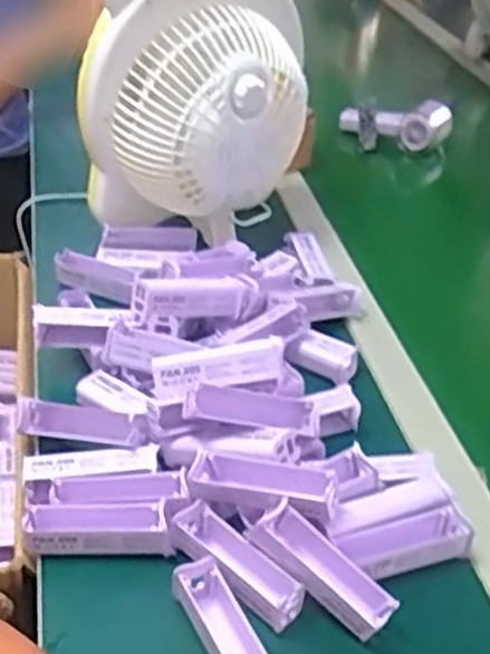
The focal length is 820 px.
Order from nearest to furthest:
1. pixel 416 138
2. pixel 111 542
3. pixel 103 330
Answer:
pixel 111 542 < pixel 103 330 < pixel 416 138

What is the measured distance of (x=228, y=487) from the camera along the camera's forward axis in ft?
1.823

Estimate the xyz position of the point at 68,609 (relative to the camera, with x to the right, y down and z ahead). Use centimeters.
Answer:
(-11.8, 18.9, 53.0)

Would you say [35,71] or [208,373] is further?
[35,71]

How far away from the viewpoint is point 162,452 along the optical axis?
2.016 feet

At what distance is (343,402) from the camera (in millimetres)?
673

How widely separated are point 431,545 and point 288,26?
21.30 inches

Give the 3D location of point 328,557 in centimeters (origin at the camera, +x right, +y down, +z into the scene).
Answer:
(5.4, 14.8, 52.1)

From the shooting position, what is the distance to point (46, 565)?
549 mm

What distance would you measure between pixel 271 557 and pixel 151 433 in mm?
144

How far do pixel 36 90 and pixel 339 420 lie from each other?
98.8 centimetres

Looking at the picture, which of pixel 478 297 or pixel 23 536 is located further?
pixel 478 297

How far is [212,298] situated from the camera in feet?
2.400

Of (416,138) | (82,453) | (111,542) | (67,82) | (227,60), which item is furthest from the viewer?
(67,82)

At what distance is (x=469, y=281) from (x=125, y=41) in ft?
3.721

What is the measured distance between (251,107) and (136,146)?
0.408 ft

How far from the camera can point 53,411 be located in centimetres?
64.5

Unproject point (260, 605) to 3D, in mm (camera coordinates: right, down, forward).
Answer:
(10, 177, 509)

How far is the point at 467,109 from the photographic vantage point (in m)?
1.543

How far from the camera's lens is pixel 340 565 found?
1.708ft

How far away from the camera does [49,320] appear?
704 mm

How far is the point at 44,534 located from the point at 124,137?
0.449 metres

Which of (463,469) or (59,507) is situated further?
(463,469)
